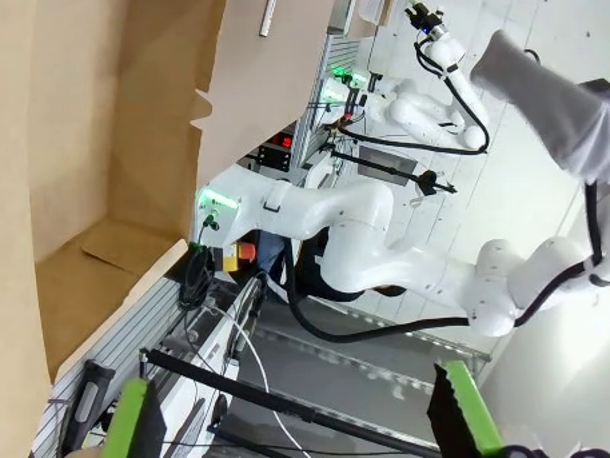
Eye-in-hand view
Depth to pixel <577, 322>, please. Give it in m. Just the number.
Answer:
2.904
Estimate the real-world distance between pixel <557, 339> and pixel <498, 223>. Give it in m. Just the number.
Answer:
1.057
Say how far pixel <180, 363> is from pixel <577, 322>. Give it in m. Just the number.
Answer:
3.025
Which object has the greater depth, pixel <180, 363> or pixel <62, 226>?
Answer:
pixel <180, 363>
